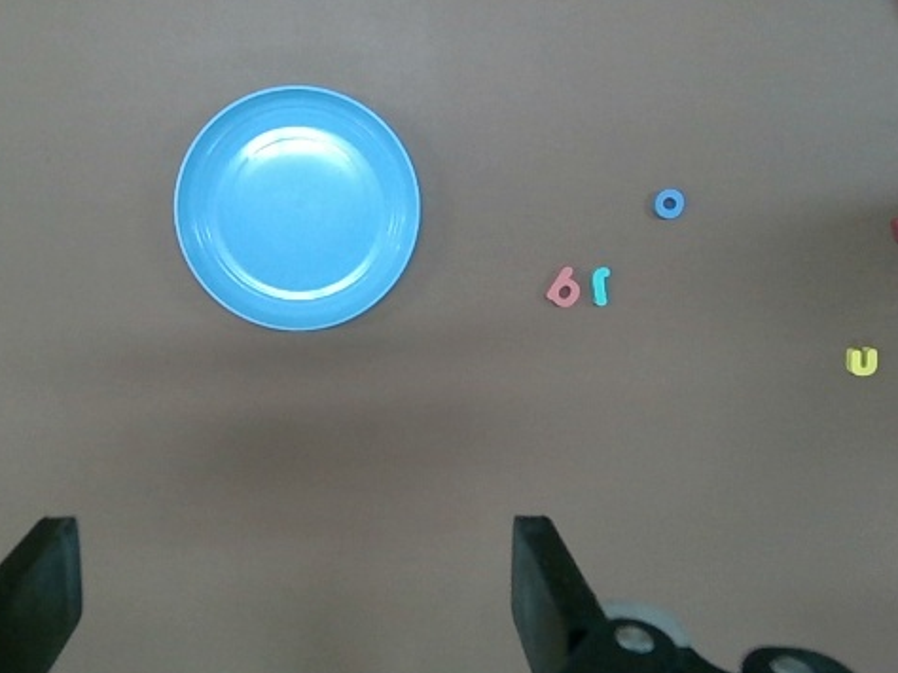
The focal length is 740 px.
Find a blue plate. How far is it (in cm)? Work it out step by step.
Pixel: (298, 188)
Opposite edges: (175, 207), (419, 207)
Size in pixels = 419 - 175 = 244 px
Actual size ≈ 19.7 cm
Depth = focal length × actual size / size in pixels = 740 × 19.7 / 244 = 59.7 cm
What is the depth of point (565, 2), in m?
0.602
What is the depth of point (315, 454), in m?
0.641
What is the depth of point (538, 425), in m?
0.642
